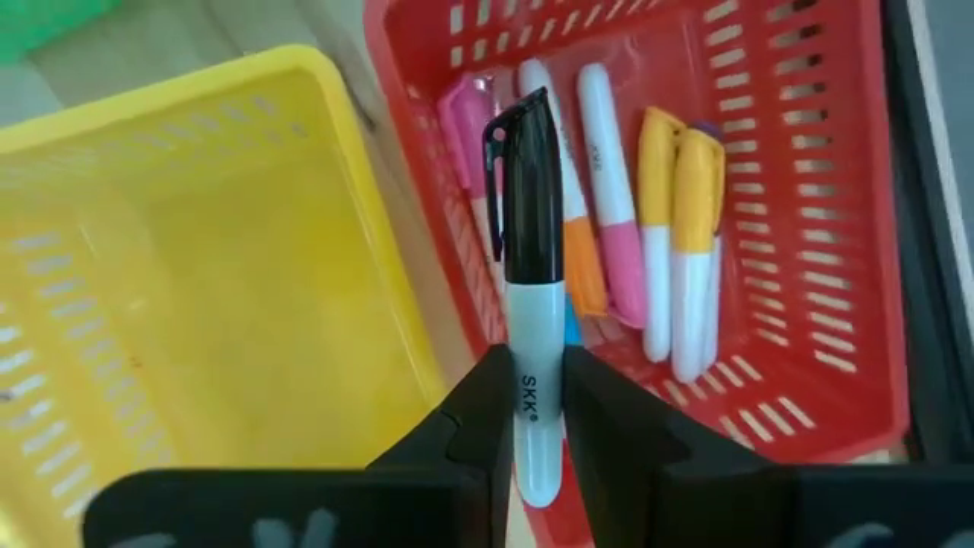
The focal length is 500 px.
Which way and how far, on each of its three axes, should the hand travel to reach the black-capped marker near [524, 229]? Answer in centimeters. -> Left: 0.4 cm / up: 3.2 cm / back: 0.6 cm.
